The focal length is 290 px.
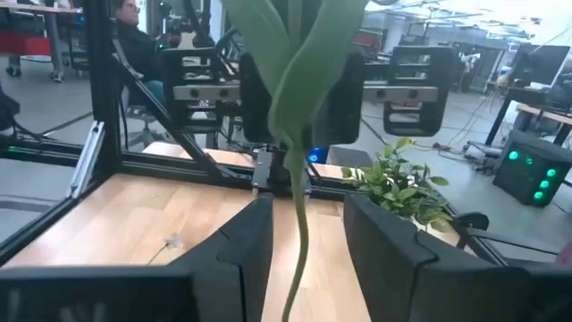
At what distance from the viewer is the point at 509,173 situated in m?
3.025

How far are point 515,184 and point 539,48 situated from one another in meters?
1.624

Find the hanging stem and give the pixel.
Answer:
(303, 241)

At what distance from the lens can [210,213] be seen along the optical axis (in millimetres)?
521

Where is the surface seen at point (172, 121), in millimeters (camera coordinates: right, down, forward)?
(-78, -26, 201)

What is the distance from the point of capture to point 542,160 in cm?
270.2

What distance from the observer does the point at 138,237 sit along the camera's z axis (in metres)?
0.438

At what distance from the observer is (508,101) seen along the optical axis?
142.27 inches

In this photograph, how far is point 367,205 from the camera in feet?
0.300

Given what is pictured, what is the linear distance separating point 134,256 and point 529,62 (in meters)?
4.428

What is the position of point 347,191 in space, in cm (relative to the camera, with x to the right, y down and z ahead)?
(13.6, 7.1, 63.2)

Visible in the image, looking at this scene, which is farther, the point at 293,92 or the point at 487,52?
the point at 487,52

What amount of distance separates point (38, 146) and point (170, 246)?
1.396ft

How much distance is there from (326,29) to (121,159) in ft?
2.060

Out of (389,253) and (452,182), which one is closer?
(389,253)

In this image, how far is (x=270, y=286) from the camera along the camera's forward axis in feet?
1.283

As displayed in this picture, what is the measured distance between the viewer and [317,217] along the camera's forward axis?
55.9 centimetres

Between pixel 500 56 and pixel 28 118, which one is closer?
pixel 28 118
